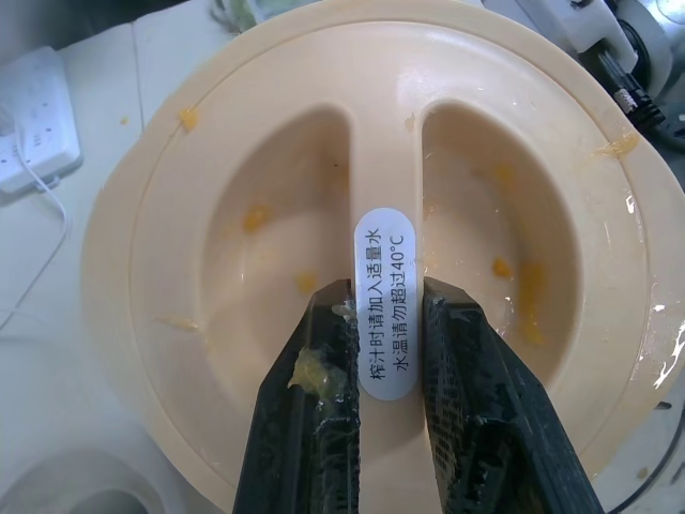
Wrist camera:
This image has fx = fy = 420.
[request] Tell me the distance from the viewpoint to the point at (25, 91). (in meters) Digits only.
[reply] 0.450
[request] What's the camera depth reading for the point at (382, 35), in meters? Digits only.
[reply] 0.106
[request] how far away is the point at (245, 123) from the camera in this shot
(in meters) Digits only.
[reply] 0.103
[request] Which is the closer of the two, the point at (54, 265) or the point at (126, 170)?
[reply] point at (126, 170)
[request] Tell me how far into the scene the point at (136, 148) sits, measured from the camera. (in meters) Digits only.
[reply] 0.107
